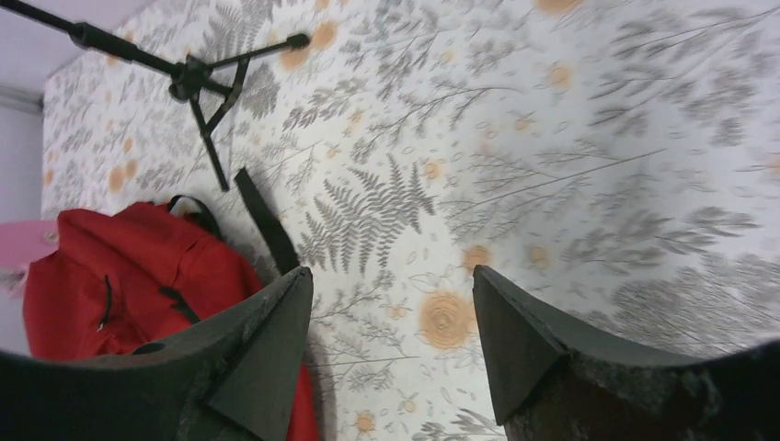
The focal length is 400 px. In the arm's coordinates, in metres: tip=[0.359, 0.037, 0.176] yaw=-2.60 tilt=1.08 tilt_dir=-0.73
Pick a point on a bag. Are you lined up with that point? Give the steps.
Bag: at (120, 266)
Where the gripper would land, going straight down: (504, 273)
Gap right in the picture ≈ -0.345 m
Gap up in the picture ≈ 0.008 m
Picture right, in the arm's axes = (cos(yaw), sin(yaw)) = (cos(-2.60), sin(-2.60)) = (-0.857, -0.516)
Picture up, in the arm's axes = (-sin(yaw), cos(yaw)) = (0.516, -0.857)
Move = gap right * picture right + gap up * picture up = -0.345 * (-0.857, -0.516) + 0.008 * (0.516, -0.857) = (0.300, 0.171) m
Target = tip + move = (0.359, 0.037) + (0.300, 0.171) = (0.659, 0.208) m
Length of the move = sqrt(0.300^2 + 0.171^2) = 0.345 m
Lined up (within 0.02 m)? 0.345 >= 0.02, so no
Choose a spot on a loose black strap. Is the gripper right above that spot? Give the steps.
Loose black strap: at (268, 221)
Where the gripper would land, going straight down: (504, 273)
Gap right in the picture ≈ -0.232 m
Gap up in the picture ≈ 0.053 m
Picture right, in the arm's axes = (cos(yaw), sin(yaw)) = (cos(-2.60), sin(-2.60)) = (-0.857, -0.516)
Picture up, in the arm's axes = (-sin(yaw), cos(yaw)) = (0.516, -0.857)
Move = gap right * picture right + gap up * picture up = -0.232 * (-0.857, -0.516) + 0.053 * (0.516, -0.857) = (0.226, 0.074) m
Target = tip + move = (0.359, 0.037) + (0.226, 0.074) = (0.585, 0.111) m
Length of the move = sqrt(0.226^2 + 0.074^2) = 0.238 m
Lined up (within 0.02 m)? 0.238 >= 0.02, so no
